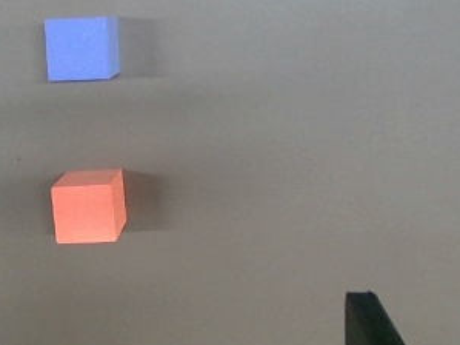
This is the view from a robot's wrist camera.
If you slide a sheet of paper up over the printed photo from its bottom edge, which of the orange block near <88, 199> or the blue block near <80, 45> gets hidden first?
the orange block
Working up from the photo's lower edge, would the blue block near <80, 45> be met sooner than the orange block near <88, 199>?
no
